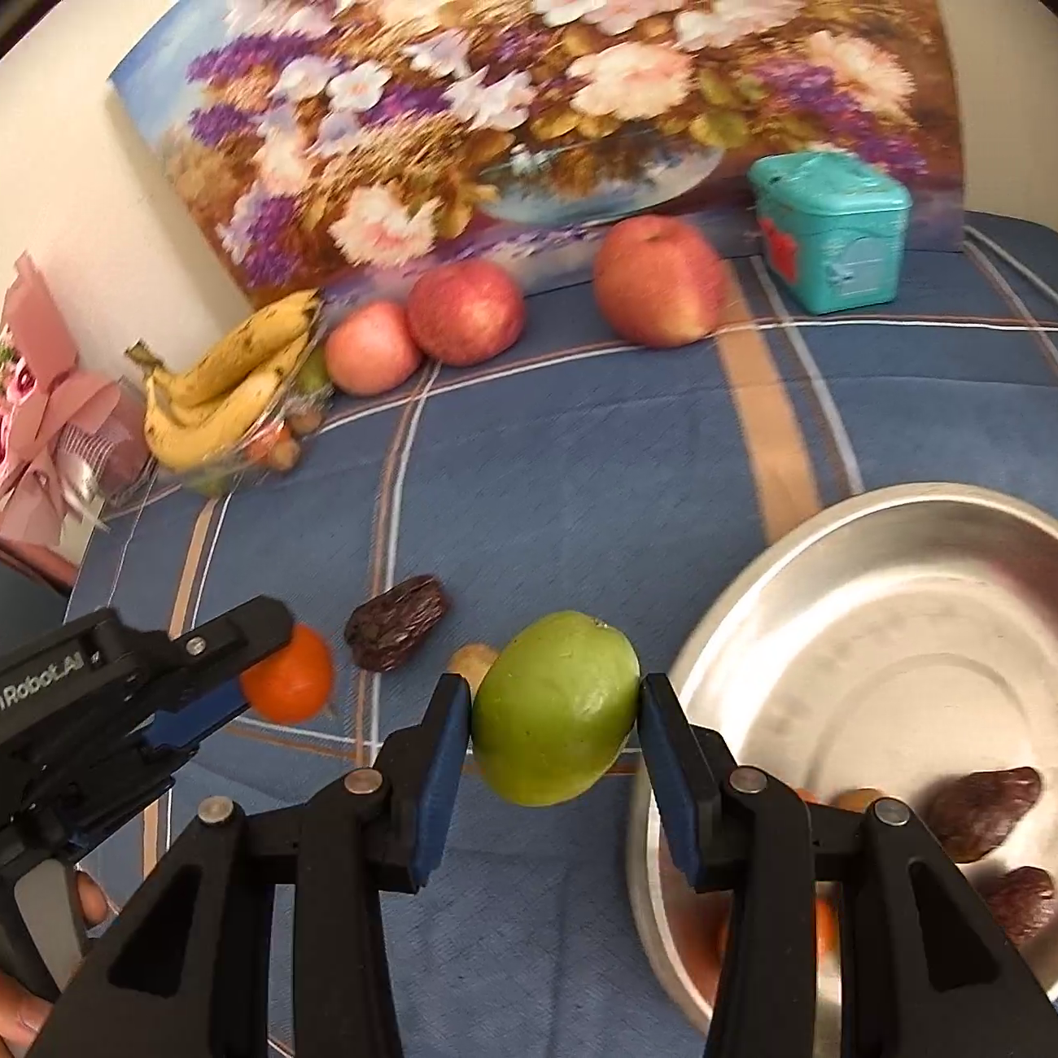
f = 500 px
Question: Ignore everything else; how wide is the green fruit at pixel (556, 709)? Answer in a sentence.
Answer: The breadth of the green fruit at pixel (556, 709) is about 1.4in.

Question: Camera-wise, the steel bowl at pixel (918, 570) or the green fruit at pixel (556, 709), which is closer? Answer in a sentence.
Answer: The nearer to the camera, of the steel bowl at pixel (918, 570) and the green fruit at pixel (556, 709), is the green fruit.

